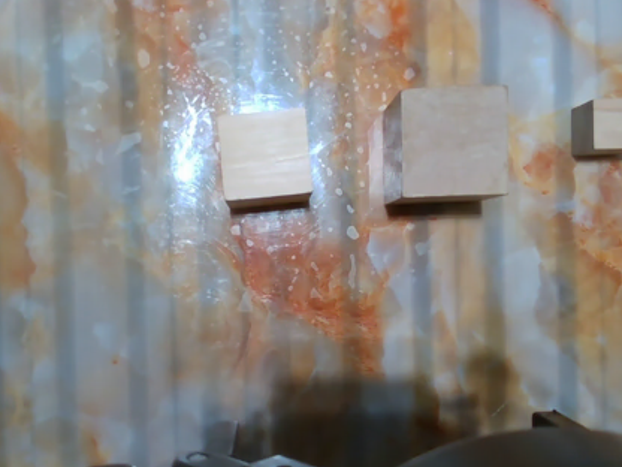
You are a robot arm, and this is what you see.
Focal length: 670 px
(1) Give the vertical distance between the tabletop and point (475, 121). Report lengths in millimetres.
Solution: 61
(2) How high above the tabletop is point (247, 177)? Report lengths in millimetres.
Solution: 49
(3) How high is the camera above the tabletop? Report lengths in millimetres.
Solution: 427
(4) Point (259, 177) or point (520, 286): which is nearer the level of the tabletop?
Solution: point (520, 286)
